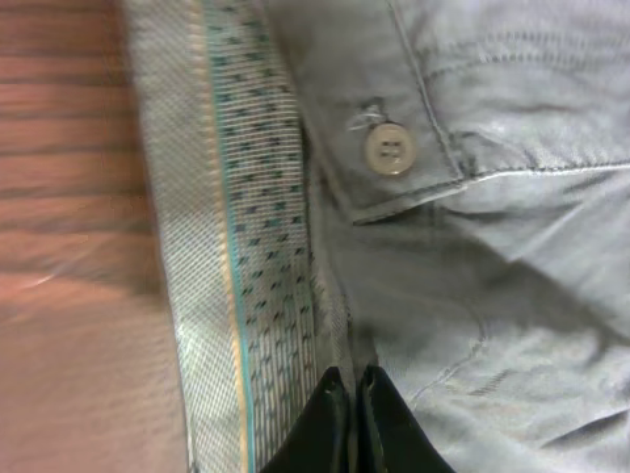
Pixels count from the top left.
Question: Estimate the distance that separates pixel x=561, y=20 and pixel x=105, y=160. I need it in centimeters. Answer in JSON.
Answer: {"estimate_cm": 15.2}

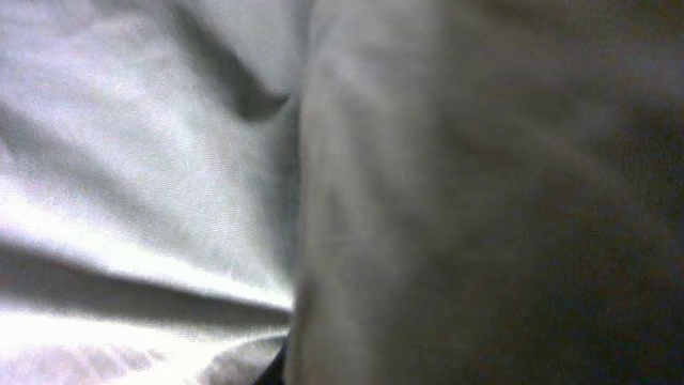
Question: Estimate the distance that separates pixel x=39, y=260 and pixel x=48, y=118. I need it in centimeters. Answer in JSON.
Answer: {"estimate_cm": 5.9}

